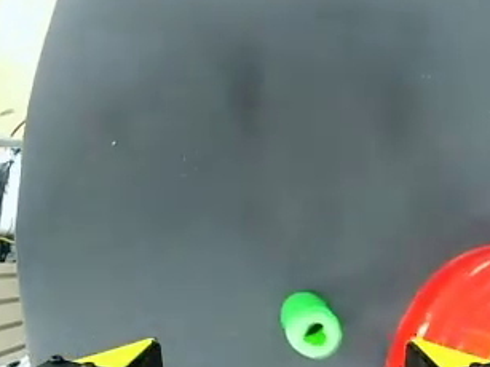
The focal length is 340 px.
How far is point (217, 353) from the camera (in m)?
0.19
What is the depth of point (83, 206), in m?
0.20
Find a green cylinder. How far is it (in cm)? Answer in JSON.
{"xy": [312, 329], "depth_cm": 14.7}
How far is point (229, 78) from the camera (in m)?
0.21
